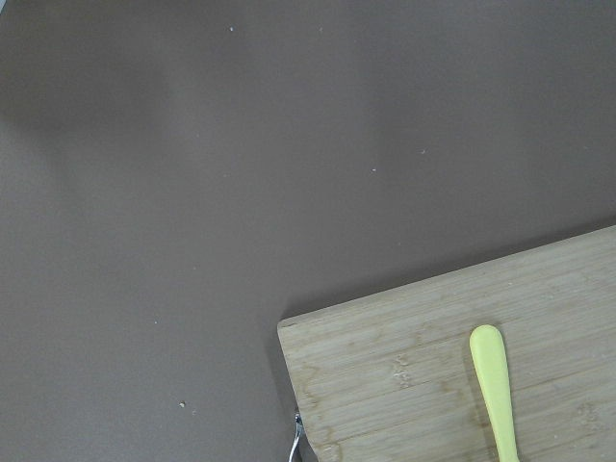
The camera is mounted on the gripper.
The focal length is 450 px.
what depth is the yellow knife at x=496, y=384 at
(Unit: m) It's roughly 0.288m from the lens.
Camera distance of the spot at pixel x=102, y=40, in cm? Maybe 29.8cm.
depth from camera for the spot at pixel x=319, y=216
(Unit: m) It's about 0.308m away.
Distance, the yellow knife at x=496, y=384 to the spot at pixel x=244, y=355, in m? Somewhere around 0.167m.
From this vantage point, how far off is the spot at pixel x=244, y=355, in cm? About 31.0cm from the camera.
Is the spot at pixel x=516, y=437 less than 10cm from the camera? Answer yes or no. no
